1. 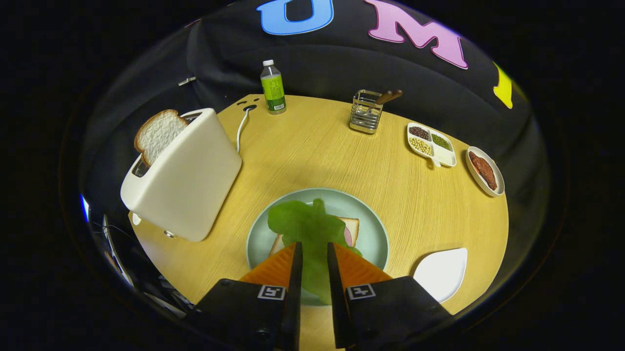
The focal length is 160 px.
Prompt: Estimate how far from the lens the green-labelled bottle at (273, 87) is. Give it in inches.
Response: About 14.9 in.

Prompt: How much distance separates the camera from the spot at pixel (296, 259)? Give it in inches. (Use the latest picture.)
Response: About 4.4 in.

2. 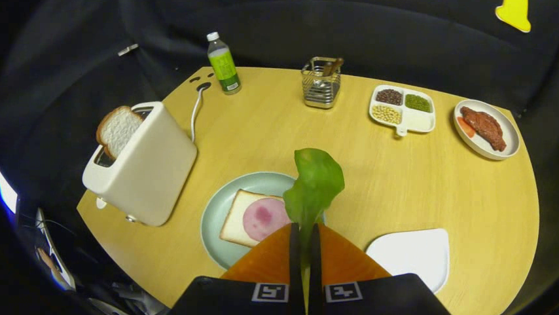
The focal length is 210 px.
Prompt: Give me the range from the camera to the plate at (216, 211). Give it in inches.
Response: About 13.9 in.

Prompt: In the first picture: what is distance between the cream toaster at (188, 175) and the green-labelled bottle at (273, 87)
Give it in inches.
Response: About 14.7 in.

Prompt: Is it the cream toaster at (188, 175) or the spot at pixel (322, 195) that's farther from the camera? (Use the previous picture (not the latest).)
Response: The spot at pixel (322, 195).

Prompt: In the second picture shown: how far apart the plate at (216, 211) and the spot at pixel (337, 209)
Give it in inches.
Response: About 8.1 in.

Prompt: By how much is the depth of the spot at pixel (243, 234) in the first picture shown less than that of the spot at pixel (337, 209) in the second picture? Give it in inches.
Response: 4.1 in.

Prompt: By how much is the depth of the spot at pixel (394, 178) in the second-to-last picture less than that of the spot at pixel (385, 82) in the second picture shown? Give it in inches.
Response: 9.2 in.

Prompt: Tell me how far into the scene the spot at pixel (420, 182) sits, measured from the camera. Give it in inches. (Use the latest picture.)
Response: About 13.1 in.

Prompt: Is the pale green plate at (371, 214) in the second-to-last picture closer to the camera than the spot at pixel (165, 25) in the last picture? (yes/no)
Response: Yes.

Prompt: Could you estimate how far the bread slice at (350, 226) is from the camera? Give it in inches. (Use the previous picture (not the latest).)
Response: About 8.8 in.

